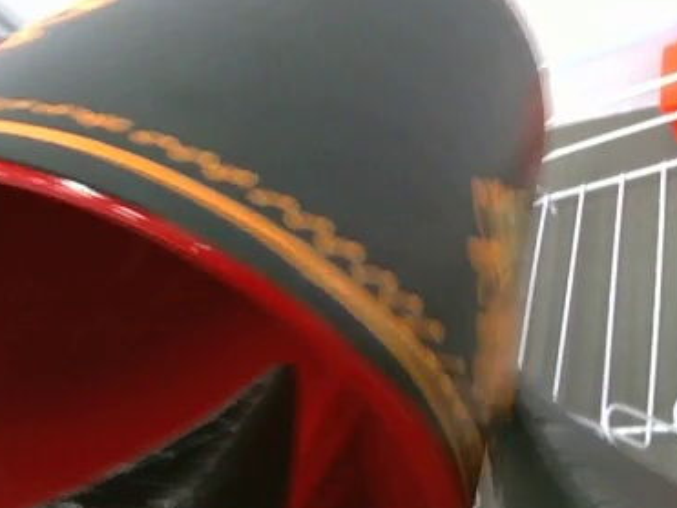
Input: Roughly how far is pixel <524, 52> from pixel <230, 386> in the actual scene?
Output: roughly 0.090 metres
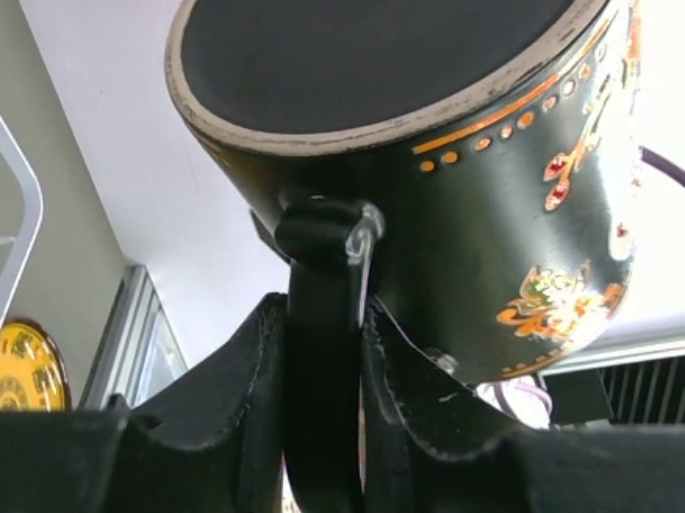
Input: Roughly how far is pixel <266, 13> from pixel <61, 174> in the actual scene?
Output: roughly 0.573 metres
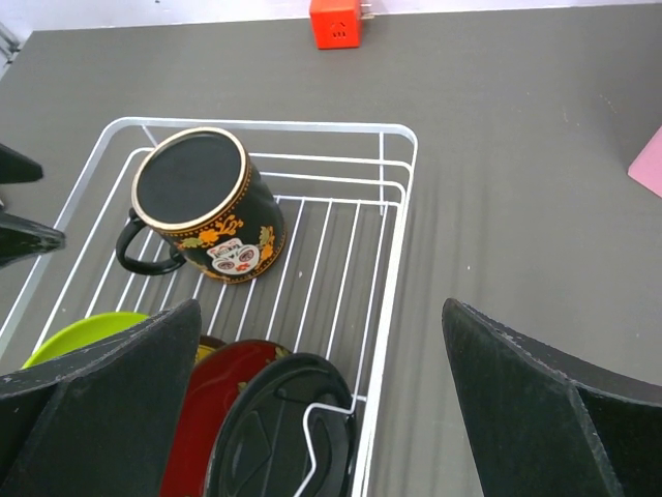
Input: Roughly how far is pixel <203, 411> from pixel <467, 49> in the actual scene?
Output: roughly 0.511 metres
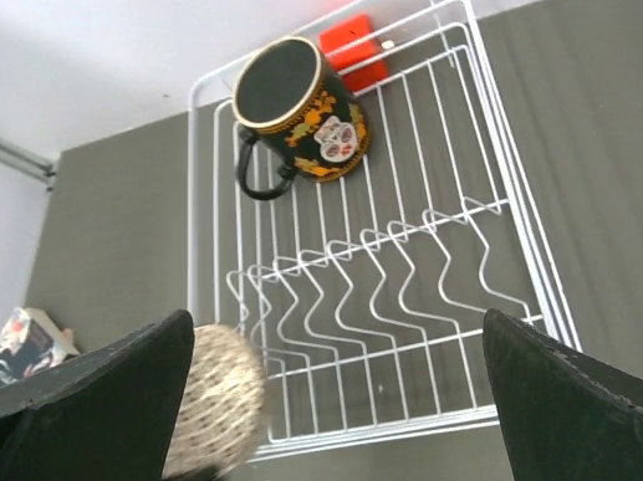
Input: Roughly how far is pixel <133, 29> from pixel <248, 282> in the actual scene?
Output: roughly 0.331 metres
